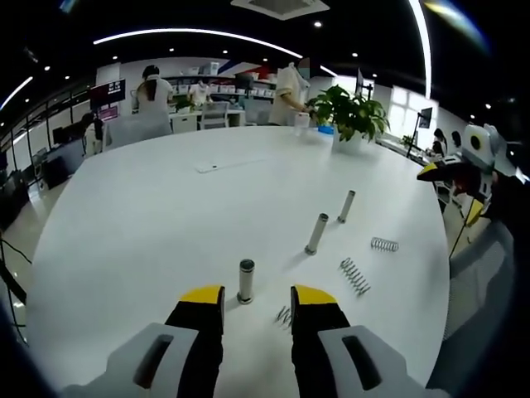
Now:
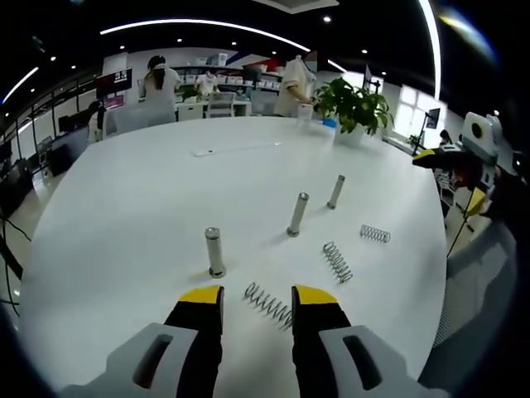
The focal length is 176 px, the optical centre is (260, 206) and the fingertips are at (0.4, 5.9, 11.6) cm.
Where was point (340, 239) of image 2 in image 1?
[353, 253]
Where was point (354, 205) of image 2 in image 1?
[361, 216]
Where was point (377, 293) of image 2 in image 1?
[390, 302]
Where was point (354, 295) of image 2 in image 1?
[368, 306]
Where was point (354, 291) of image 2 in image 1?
[369, 302]
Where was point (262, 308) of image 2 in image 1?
[285, 323]
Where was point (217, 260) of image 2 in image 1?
[247, 289]
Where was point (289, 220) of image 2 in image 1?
[307, 240]
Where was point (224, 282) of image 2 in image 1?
[253, 307]
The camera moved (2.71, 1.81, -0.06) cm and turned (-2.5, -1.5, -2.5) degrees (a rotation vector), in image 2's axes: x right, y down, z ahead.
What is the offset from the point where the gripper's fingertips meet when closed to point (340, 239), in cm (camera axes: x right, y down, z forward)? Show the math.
Same point in image 1: (353, 253)
Lens distortion: too large to triangulate
Depth ≈ 22.0 cm
Right of the camera ≈ 11.1 cm
Down from the camera ≈ 4.4 cm
From the fingertips = (right, down, depth) − fingertips = (11.1, 4.4, 22.0) − (0.4, 5.9, 11.6) = (10.7, -1.5, 10.4) cm
If I closed now, would that point be between the fingertips? no
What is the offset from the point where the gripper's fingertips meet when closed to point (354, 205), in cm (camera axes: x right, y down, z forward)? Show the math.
Same point in image 1: (361, 216)
Lens distortion: too large to triangulate
Depth ≈ 29.6 cm
Right of the camera ≈ 17.6 cm
Down from the camera ≈ -0.3 cm
From the fingertips = (right, down, depth) − fingertips = (17.6, -0.3, 29.6) − (0.4, 5.9, 11.6) = (17.2, -6.2, 18.0) cm
If I closed now, would that point be between the fingertips? no
